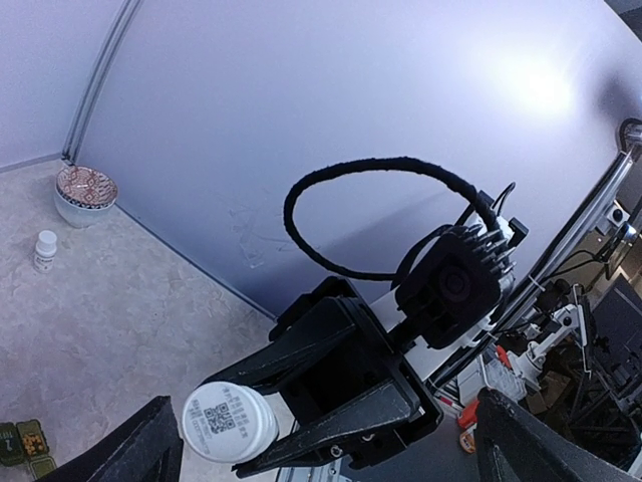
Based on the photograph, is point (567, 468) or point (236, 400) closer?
point (567, 468)

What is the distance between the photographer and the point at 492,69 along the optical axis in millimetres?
542

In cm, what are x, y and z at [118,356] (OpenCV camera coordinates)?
(-27.1, 15.4, 40.3)

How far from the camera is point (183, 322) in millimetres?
529

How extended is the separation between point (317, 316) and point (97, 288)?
18.09 inches

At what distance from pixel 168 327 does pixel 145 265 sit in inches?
5.49

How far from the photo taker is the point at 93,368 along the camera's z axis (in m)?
0.364

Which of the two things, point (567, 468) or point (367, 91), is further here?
point (367, 91)

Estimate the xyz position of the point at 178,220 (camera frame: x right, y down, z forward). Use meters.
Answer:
(-0.314, -0.046, 0.730)

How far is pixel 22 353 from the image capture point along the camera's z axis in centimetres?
30.5

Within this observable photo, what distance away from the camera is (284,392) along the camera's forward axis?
184 mm

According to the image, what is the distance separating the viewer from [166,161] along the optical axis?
2.266 ft

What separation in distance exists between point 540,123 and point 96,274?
2.691 ft

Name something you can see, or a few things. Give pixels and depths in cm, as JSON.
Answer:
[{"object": "small white bottle", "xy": [45, 249], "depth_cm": 39.4}]

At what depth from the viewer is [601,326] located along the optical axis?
10.785 feet

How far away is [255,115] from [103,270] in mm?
389

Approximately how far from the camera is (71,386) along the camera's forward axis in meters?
0.324

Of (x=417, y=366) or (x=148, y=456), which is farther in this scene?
(x=417, y=366)
